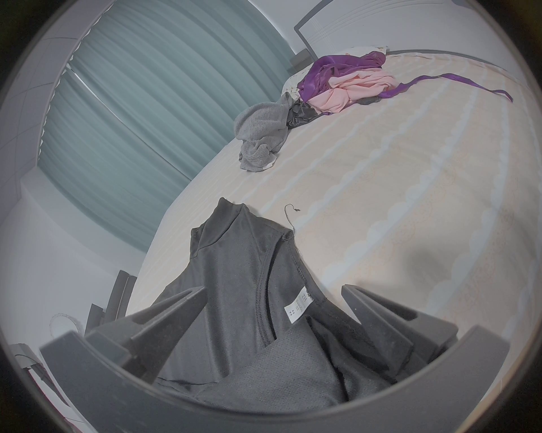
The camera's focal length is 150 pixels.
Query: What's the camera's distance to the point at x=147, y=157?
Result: 1202 millimetres
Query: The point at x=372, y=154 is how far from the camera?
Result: 166 millimetres
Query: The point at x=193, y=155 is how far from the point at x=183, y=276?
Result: 1451 millimetres
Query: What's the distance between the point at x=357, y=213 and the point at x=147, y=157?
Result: 1871 millimetres
